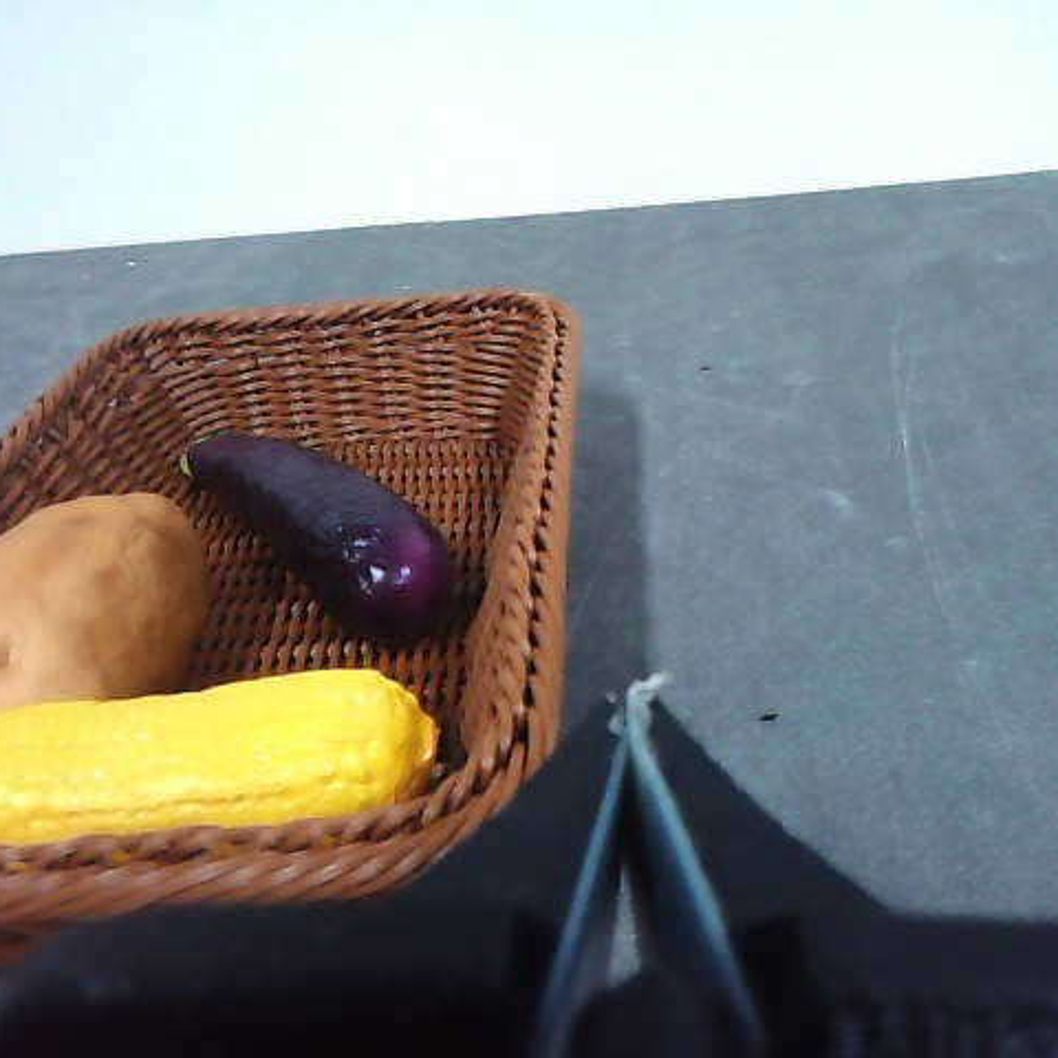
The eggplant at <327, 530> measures 3.8cm across.
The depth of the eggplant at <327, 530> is 30.2cm.
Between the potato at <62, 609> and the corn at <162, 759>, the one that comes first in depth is the corn.
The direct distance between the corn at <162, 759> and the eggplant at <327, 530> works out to 9.9cm.
